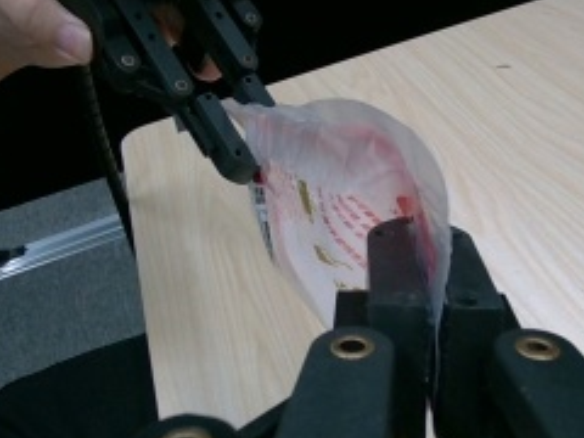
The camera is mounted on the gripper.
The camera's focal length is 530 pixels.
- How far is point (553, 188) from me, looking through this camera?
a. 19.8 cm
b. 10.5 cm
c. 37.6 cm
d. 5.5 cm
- c
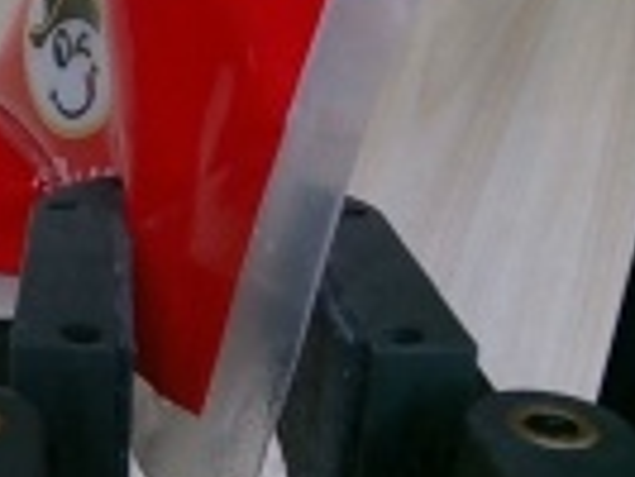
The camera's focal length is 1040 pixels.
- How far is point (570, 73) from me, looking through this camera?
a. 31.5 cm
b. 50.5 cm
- a
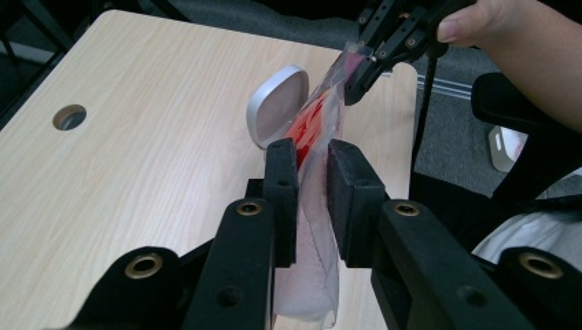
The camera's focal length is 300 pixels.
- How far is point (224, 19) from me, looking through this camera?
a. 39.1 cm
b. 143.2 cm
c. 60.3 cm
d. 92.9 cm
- b
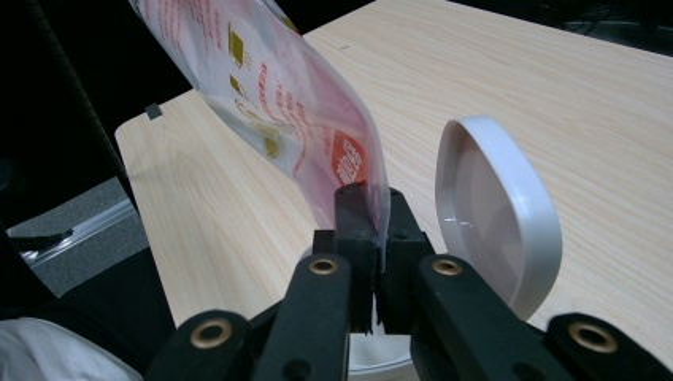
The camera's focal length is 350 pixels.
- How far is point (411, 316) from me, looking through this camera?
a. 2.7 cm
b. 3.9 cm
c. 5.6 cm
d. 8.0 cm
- d
